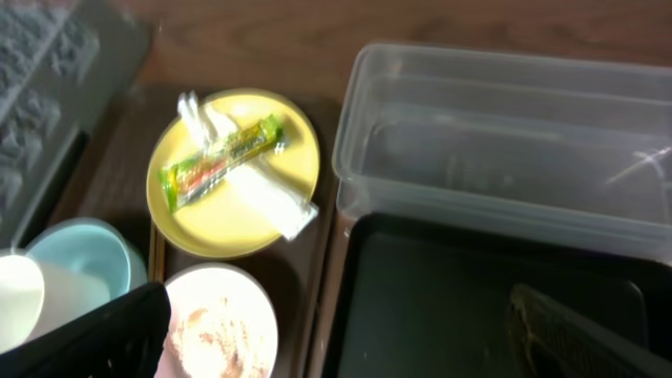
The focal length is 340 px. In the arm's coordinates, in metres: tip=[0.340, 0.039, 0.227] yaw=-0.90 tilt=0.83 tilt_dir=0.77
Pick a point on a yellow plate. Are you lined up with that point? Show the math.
Yellow plate: at (213, 229)
Going straight down, the gripper lands at: (361, 324)
Offset right in the picture ≈ -0.150 m
Offset up in the picture ≈ 0.091 m
Picture right, in the arm's axes = (cos(yaw), sin(yaw)) = (cos(-0.90), sin(-0.90)) = (0.622, -0.783)
Picture up, in the arm's axes = (-sin(yaw), cos(yaw)) = (0.783, 0.622)
Move = offset right × picture right + offset up × picture up = -0.150 × (0.622, -0.783) + 0.091 × (0.783, 0.622) = (-0.022, 0.174) m
New position = tip + move = (0.340, 0.039) + (-0.022, 0.174) = (0.318, 0.213) m
Length of the move = √((-0.022)² + 0.174²) = 0.175 m
Lined up (within 0.02 m)? 0.175 ≥ 0.02, so no
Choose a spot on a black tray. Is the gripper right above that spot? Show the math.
Black tray: at (433, 274)
Going straight down, the gripper lands at: (361, 324)
Offset right in the picture ≈ 0.070 m
Offset up in the picture ≈ 0.044 m
Picture right, in the arm's axes = (cos(yaw), sin(yaw)) = (cos(-0.90), sin(-0.90)) = (0.622, -0.783)
Picture up, in the arm's axes = (-sin(yaw), cos(yaw)) = (0.783, 0.622)
Move = offset right × picture right + offset up × picture up = 0.070 × (0.622, -0.783) + 0.044 × (0.783, 0.622) = (0.078, -0.027) m
New position = tip + move = (0.340, 0.039) + (0.078, -0.027) = (0.418, 0.012) m
Length of the move = √(0.078² + (-0.027)²) = 0.083 m
Lined up (within 0.02 m)? 0.083 ≥ 0.02, so no
